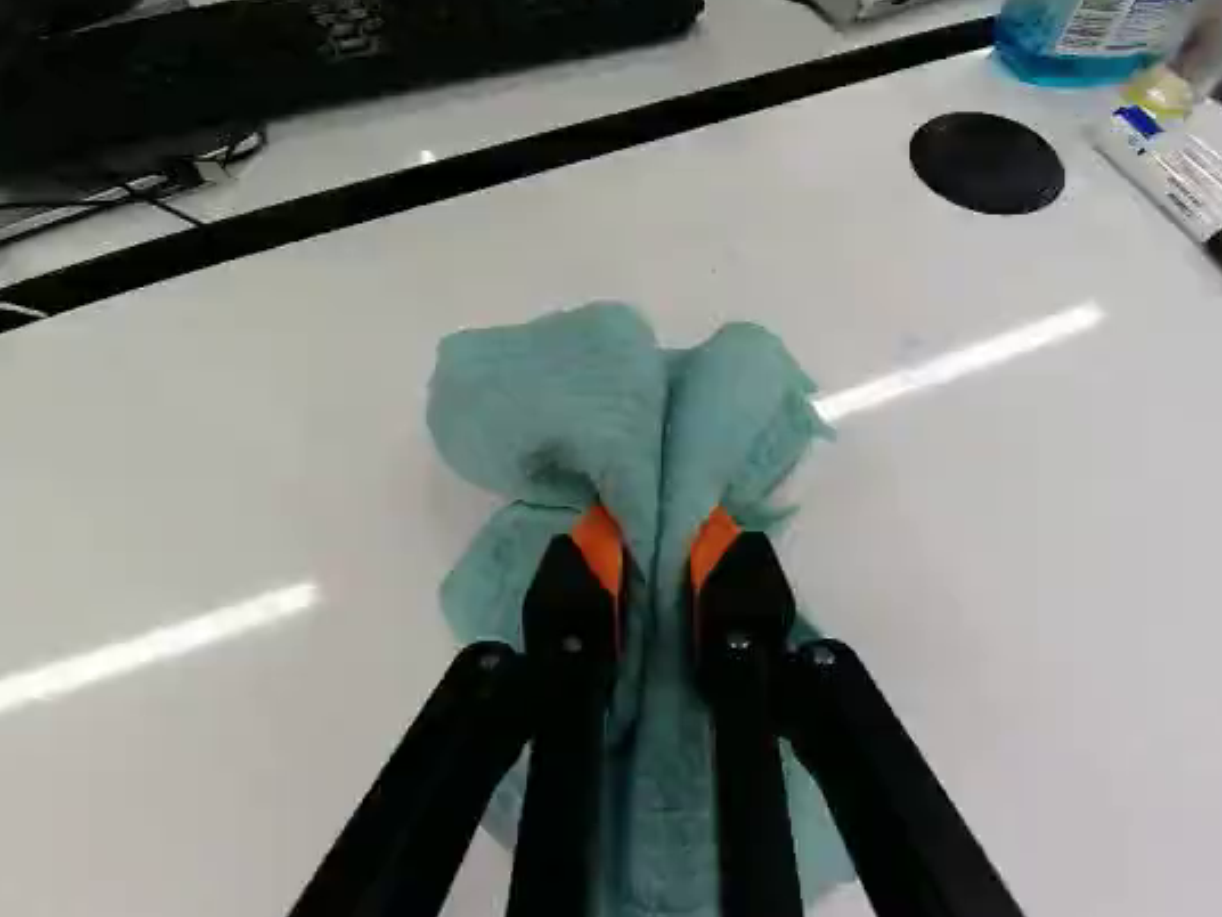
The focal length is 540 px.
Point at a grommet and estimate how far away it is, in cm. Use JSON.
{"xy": [990, 163], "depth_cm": 32.4}
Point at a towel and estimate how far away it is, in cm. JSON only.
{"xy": [532, 407], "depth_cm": 15.0}
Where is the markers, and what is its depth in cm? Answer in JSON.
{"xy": [1184, 192], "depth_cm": 29.5}
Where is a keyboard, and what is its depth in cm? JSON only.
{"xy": [363, 51], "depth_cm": 32.2}
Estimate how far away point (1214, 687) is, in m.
0.20
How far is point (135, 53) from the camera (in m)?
0.33
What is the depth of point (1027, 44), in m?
0.35
